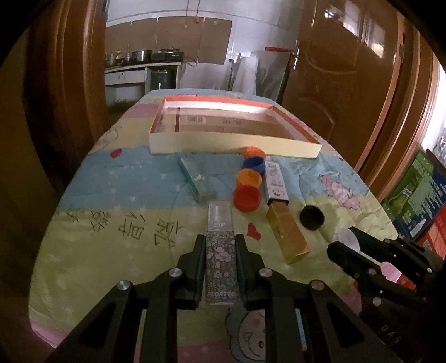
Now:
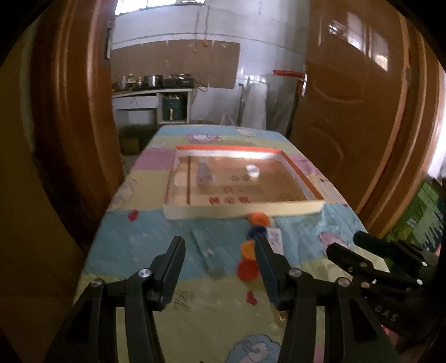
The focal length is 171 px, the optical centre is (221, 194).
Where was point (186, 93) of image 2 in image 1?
[175, 67]
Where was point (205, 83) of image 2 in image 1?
[194, 58]
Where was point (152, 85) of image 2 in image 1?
[141, 60]
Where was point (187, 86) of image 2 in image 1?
[176, 60]
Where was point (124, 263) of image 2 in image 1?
[99, 195]
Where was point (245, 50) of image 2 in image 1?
[236, 27]
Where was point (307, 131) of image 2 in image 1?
[298, 102]
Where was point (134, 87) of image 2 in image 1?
[122, 62]
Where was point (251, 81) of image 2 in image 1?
[241, 56]
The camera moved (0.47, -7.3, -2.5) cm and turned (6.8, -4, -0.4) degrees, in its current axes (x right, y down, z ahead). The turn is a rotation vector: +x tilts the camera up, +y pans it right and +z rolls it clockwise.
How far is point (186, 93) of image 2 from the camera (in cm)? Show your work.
In image 1: (175, 67)
Lens distortion: too large to triangulate
Depth by eye ≈ 153.3 cm
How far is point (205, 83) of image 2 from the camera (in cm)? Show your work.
In image 1: (194, 58)
Lens distortion: too large to triangulate
Depth by eye ≈ 181.2 cm
